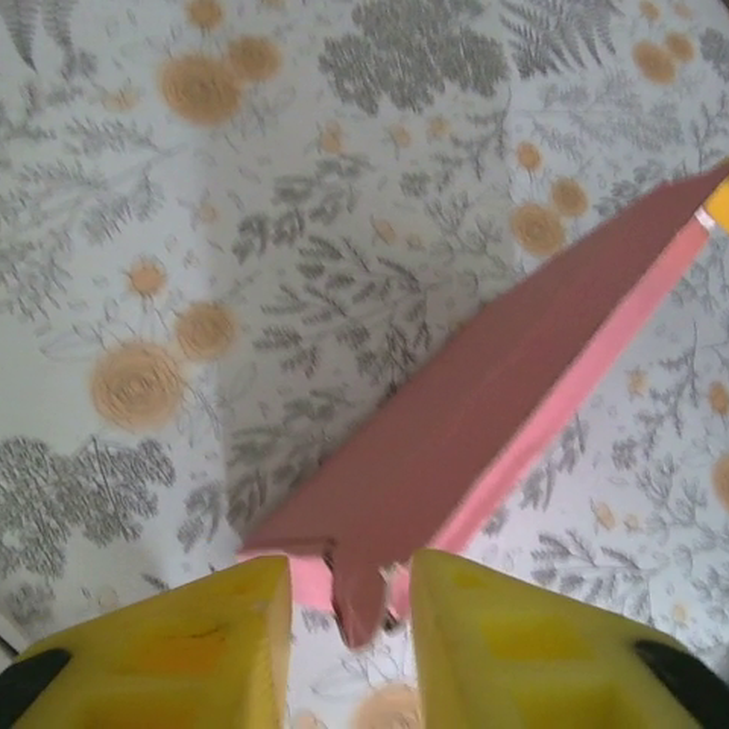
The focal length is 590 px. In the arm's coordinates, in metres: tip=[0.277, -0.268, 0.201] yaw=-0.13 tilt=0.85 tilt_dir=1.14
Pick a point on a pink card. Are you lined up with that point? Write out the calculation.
Pink card: pixel (606, 295)
Where the gripper would land if lowered straight down: (218, 584)
Offset right in the picture ≈ 0.100 m
Offset up in the picture ≈ 0.084 m
Picture right, in the arm's axes = (cos(yaw), sin(yaw)) = (cos(-0.13), sin(-0.13)) = (0.992, -0.130)
Picture up, in the arm's axes = (-sin(yaw), cos(yaw)) = (0.130, 0.992)
Move = offset right × picture right + offset up × picture up = 0.100 × (0.992, -0.130) + 0.084 × (0.130, 0.992) = (0.110, 0.070) m
Target = tip + move = (0.277, -0.268) + (0.110, 0.070) = (0.387, -0.198) m
Length of the move = √(0.110² + 0.070²) = 0.130 m
Lined up (within 0.02 m)? 0.130 ≥ 0.02, so no
